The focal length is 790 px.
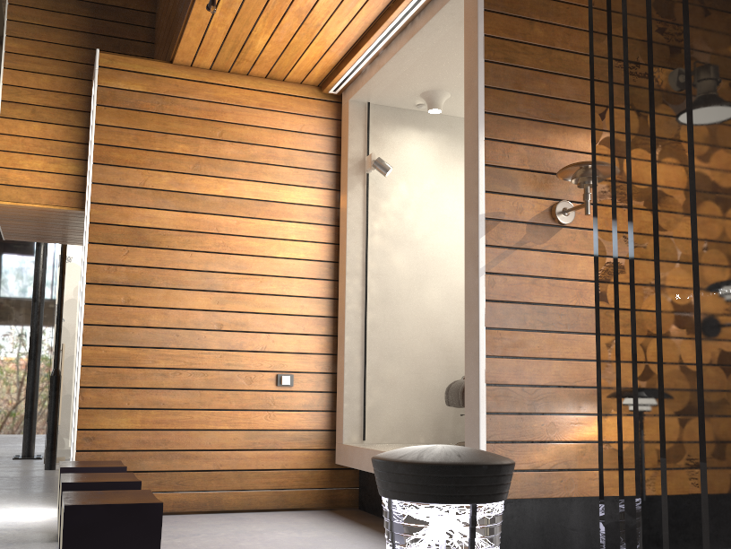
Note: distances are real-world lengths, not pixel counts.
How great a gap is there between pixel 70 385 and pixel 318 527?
504 cm

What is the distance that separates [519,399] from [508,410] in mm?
79

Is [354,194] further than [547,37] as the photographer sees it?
Yes

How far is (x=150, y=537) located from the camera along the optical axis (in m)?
2.81

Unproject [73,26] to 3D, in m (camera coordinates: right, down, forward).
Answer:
(-2.39, -2.02, 6.47)

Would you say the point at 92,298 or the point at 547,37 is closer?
the point at 547,37

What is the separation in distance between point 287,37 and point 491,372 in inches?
104

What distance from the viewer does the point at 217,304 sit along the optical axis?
5.40m

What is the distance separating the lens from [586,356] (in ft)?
13.1

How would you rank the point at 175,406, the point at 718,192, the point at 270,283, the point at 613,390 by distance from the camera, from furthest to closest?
the point at 270,283
the point at 175,406
the point at 613,390
the point at 718,192

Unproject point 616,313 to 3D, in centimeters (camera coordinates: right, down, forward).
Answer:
(41, 6, 131)

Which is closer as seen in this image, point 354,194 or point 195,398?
point 195,398

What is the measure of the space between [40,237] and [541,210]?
16.9 feet

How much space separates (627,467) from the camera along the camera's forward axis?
50.1 inches

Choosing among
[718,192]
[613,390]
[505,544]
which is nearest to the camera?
[718,192]

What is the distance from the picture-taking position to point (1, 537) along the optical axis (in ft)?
13.7

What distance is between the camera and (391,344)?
5643 mm

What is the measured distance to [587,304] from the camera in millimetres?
4040

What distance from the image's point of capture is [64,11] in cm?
646

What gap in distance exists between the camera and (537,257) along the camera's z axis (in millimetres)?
3970

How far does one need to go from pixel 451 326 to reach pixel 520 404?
2039 mm

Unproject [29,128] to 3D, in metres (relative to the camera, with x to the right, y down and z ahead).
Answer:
(-2.66, -1.15, 6.23)

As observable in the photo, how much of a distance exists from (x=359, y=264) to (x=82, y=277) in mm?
1877
